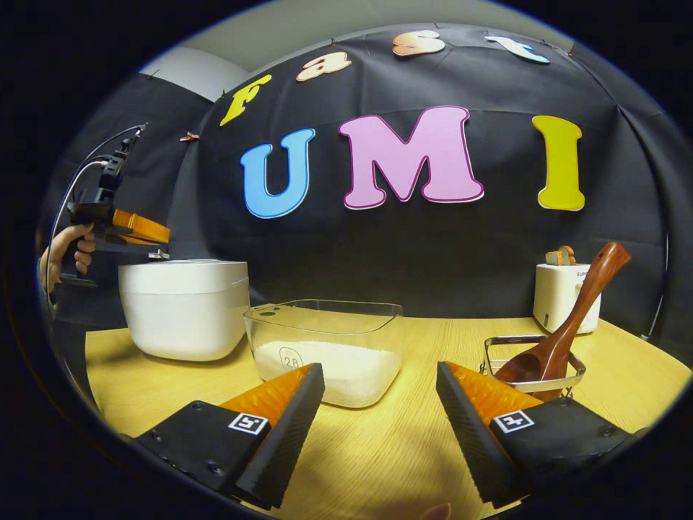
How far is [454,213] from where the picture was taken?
1.671 feet

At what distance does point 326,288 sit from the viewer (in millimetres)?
717

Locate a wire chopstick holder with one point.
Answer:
[533, 386]

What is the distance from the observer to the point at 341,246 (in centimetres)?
65.7

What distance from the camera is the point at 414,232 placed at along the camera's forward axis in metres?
0.565

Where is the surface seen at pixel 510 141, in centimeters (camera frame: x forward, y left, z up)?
(39.2, -38.8, 34.1)

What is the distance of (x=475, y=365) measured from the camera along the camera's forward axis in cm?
29.0

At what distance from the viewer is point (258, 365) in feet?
0.913

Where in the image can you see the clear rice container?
(325,350)

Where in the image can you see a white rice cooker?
[184, 306]

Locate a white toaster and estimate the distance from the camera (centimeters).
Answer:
(563, 296), 29.4 centimeters

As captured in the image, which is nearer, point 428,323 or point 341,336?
point 341,336

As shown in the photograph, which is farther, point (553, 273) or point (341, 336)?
point (553, 273)

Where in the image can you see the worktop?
(388, 448)

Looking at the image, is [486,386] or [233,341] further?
[233,341]

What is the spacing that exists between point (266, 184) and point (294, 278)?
0.369m

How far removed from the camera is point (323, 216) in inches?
25.74

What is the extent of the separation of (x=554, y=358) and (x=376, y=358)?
0.568 feet

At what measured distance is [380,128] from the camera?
0.532 metres

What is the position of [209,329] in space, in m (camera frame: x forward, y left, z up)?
(0.327, 0.237, -0.129)

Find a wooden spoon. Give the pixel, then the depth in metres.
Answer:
(563,326), 0.112 metres

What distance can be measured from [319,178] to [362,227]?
8.22 inches

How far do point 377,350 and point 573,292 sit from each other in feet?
1.316
